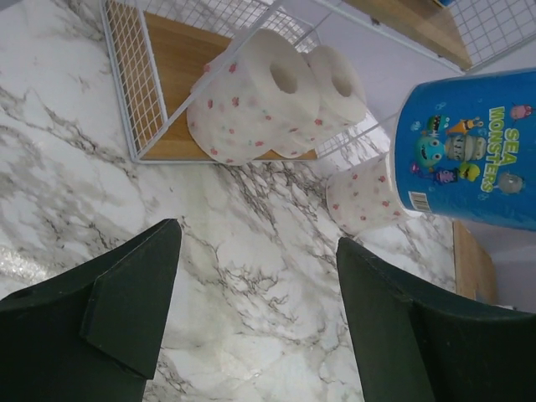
**Question:** Turning the image 90 degrees clockwise, in which half would the barcode land, top or bottom?
**Answer:** bottom

**Question:** If the roll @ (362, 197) were slid straight up to the top edge of the photo, would it still be in the left half?
**Answer:** no

**Question:** Assuming identical actual sizes, which would cover more pixels: the barcode or the roll?
**Answer:** the barcode

**Question:** Would an on-camera flash light the barcode more strongly than the roll?
**Answer:** yes

**Question:** Which vertical edge of the frame is the closest one to the roll, right or left?
**Answer:** right

**Question:** Would cropping away the left half of the photo leave the part of the wooden board @ (423, 21) in it?
**Answer:** yes

